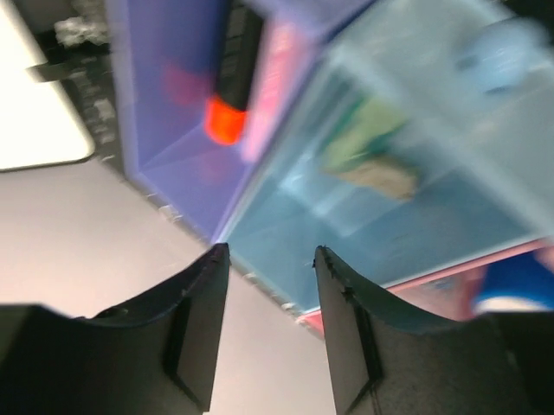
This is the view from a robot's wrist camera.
The distance between the lens and the spot at [530, 185] is 3.3 inches.
The distance between the lens and the spot at [414, 168] is 7.0 inches.
The distance between the lens and the spot at [178, 91] is 7.6 inches.
The distance between the lens and the spot at [518, 93] is 4.0 inches.
The distance between the lens and the spot at [415, 50] is 3.5 inches.
The distance between the lens and the spot at [188, 322] is 3.3 inches.
Seen from the camera, the spot at [273, 402] lies at a depth of 16.3 inches.
